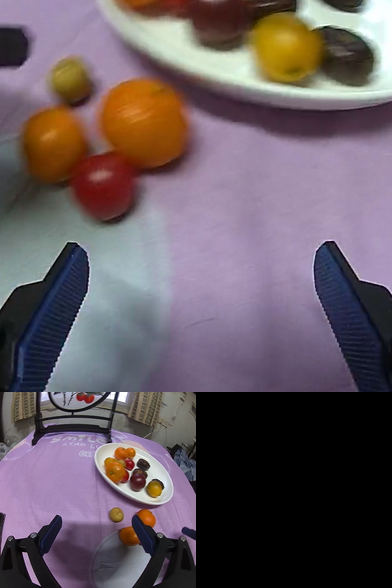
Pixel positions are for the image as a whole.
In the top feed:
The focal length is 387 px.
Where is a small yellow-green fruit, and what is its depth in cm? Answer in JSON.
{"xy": [69, 78], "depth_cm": 20.0}
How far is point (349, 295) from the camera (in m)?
0.087
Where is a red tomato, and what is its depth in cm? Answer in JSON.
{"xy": [103, 185], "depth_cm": 15.6}
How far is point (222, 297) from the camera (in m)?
0.150
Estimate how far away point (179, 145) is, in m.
0.178
